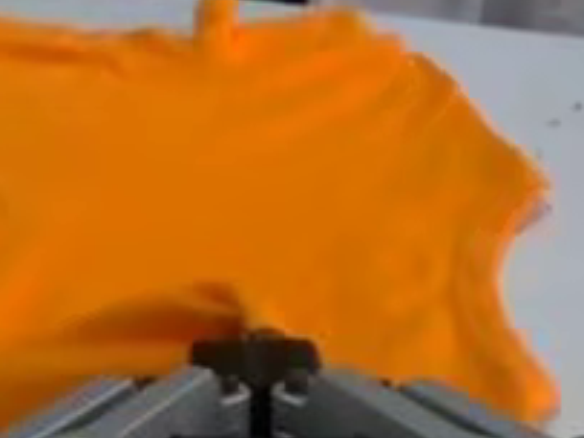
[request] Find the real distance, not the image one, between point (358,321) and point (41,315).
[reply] About 4.9 inches, straight-line.
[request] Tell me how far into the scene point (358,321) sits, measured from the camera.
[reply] It's about 14.9 inches away.
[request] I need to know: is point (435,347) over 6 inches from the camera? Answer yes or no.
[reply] Yes.
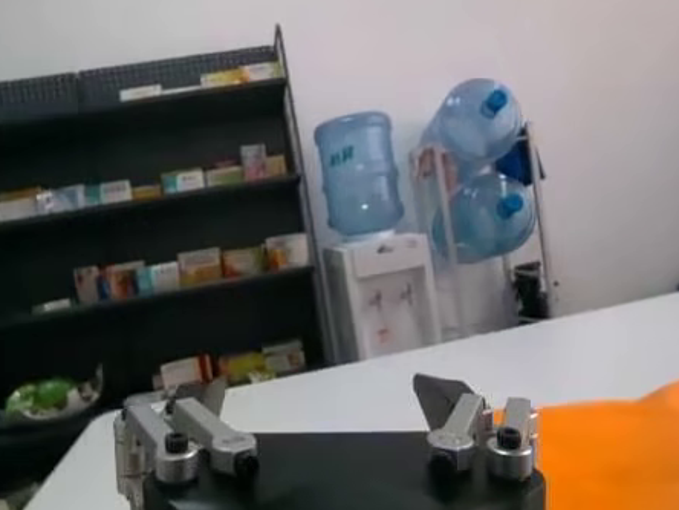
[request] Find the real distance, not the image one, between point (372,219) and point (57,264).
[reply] About 45.7 inches, straight-line.
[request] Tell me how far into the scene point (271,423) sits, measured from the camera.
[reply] It's about 20.6 inches away.
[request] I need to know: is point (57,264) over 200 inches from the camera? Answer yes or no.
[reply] No.
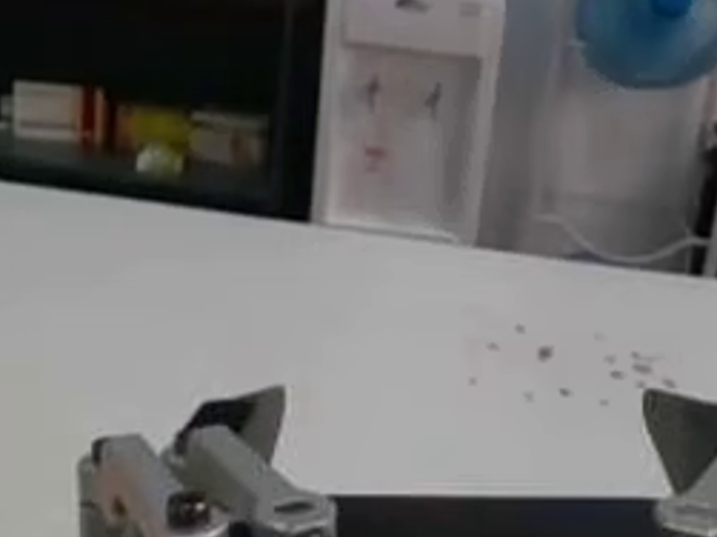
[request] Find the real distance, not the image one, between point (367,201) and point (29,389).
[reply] About 49.1 inches, straight-line.
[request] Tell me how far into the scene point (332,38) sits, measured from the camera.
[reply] It's about 60.7 inches away.
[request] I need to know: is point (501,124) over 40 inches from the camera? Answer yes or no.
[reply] Yes.
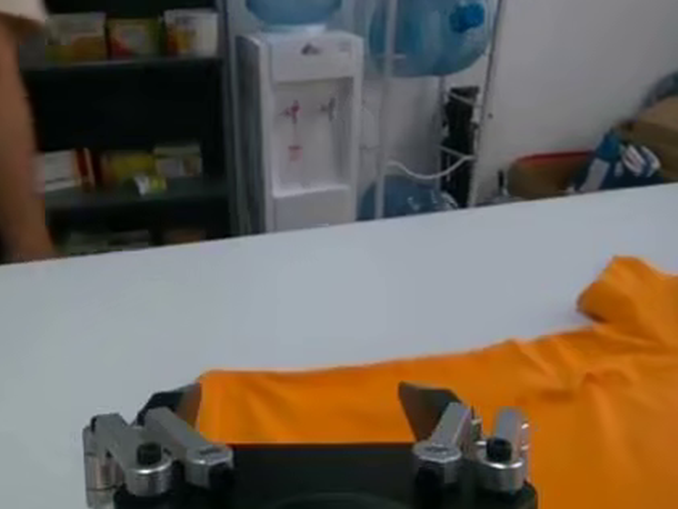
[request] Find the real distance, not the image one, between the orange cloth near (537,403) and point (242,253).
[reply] About 12.1 inches, straight-line.
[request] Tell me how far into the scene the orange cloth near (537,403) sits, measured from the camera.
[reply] It's about 14.5 inches away.
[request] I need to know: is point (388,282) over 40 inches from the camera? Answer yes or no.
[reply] No.
